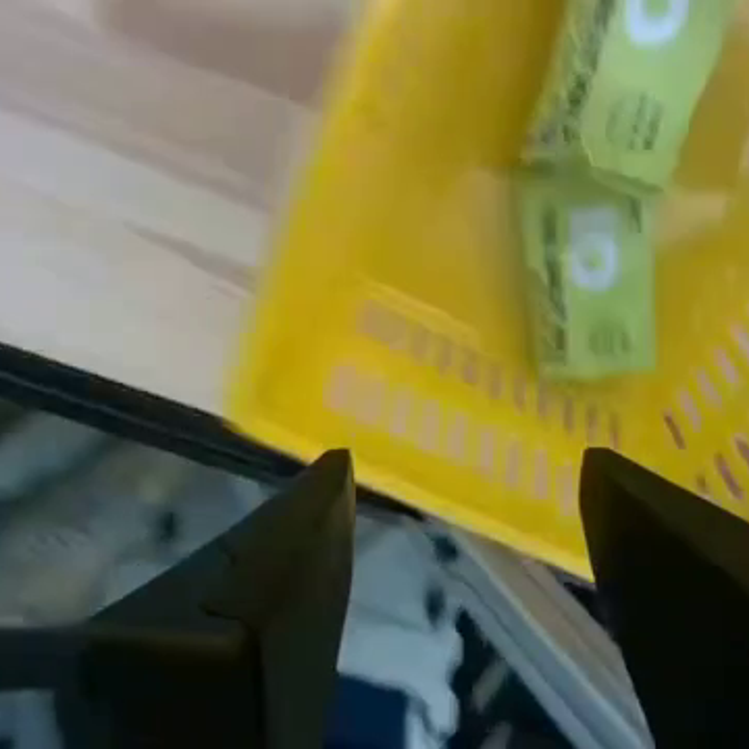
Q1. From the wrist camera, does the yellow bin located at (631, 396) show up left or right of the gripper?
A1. Right.

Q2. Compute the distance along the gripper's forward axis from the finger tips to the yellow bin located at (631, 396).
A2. 7.6 centimeters.

